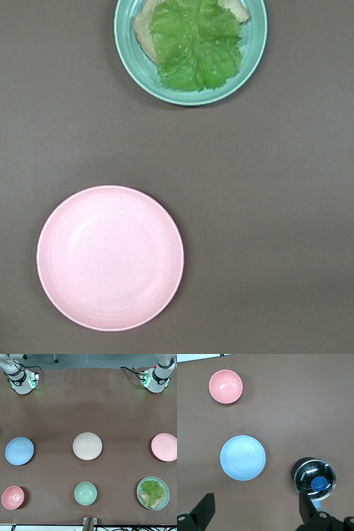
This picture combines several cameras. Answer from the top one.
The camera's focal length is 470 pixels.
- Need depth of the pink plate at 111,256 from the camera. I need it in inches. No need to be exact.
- 26 in
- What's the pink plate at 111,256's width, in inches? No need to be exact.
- 8 in
